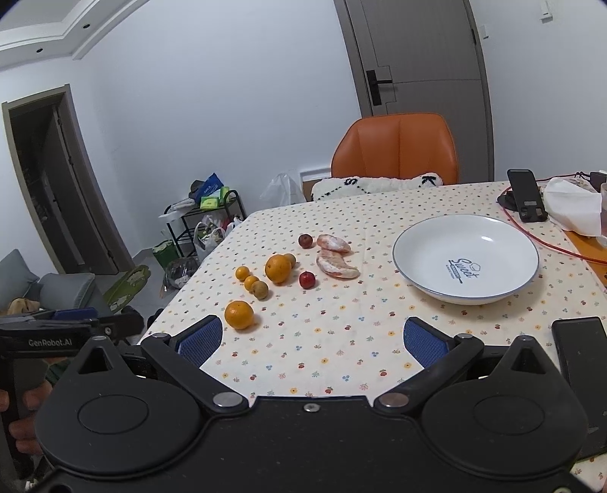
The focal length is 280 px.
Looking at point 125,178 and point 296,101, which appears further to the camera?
point 125,178

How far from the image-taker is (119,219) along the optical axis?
2.378m

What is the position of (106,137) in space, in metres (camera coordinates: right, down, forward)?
(-1.961, -1.083, 2.018)

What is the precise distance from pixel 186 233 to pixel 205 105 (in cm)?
112.8

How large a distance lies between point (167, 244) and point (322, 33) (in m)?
1.973

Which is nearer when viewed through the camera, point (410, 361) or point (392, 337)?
point (410, 361)

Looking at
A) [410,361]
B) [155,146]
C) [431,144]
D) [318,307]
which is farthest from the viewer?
[155,146]

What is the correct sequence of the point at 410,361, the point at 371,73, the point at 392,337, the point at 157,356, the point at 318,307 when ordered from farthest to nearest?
the point at 371,73 > the point at 318,307 > the point at 392,337 > the point at 410,361 > the point at 157,356

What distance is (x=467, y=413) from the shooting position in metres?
0.046

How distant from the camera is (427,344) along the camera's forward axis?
0.108 metres

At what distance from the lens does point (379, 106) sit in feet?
5.281

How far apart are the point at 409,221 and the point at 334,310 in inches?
10.27

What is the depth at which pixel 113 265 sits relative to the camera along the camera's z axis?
2.496m

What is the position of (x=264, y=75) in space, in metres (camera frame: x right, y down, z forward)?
(-0.316, -1.179, 1.623)

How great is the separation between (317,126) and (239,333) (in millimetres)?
1693

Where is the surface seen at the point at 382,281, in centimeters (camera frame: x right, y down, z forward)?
(10.0, 4.3, 38.8)

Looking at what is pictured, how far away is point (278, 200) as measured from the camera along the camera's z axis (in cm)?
182.2

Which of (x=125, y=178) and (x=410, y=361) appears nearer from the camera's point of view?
(x=410, y=361)

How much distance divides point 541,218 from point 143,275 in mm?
2777

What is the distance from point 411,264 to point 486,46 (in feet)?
5.794

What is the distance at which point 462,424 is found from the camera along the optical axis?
0.142 ft

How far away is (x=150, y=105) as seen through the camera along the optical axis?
182.6 centimetres

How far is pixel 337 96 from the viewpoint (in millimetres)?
1635
